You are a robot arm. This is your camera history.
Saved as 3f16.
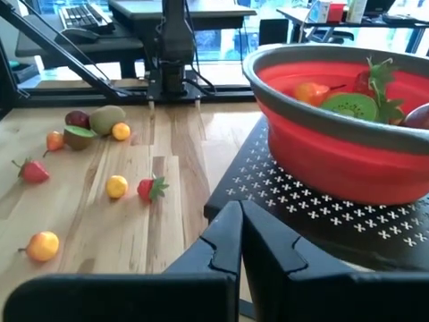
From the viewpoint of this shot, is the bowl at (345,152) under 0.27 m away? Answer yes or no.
Yes.

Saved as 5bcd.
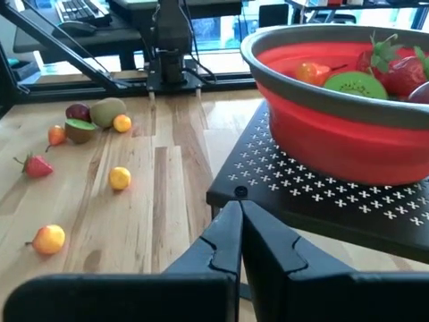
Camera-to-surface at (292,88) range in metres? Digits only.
0.166

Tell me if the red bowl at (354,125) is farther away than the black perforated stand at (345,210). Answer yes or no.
No.

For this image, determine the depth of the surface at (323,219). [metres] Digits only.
0.191

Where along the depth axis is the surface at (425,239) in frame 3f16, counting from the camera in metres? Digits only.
0.194

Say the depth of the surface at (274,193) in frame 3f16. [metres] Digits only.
0.229

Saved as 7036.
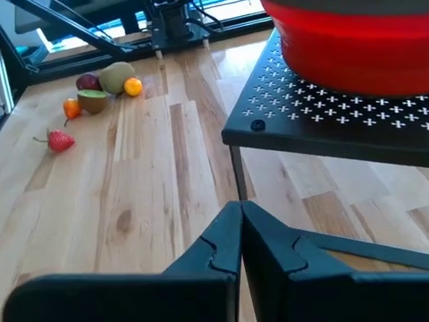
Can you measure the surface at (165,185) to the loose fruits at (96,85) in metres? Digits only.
0.287

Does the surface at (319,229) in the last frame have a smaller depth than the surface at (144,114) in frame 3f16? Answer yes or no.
Yes.

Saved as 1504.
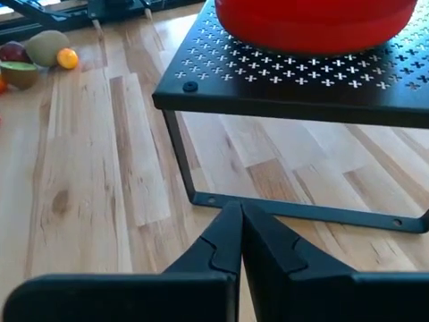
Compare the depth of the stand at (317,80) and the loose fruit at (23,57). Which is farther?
loose fruit

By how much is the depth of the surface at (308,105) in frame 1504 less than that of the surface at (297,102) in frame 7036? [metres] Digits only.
0.041

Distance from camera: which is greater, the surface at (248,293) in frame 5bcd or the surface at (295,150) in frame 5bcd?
surface at (248,293) in frame 5bcd

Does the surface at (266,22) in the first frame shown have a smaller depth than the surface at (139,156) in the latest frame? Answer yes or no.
No.

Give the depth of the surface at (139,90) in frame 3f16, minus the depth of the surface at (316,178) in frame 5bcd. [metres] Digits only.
0.494

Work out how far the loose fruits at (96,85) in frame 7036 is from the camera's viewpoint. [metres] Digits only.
0.531

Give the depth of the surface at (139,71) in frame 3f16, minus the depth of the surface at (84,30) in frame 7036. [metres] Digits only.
0.380

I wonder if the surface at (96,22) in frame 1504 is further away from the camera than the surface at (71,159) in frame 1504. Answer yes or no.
Yes.

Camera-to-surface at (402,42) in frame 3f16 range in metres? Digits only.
3.454

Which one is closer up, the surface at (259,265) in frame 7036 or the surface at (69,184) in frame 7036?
surface at (259,265) in frame 7036

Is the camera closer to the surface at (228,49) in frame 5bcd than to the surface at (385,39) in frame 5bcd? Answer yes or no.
No.

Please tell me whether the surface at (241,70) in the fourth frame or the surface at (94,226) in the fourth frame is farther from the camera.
surface at (94,226) in the fourth frame

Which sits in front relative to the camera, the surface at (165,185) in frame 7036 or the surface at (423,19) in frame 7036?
surface at (423,19) in frame 7036

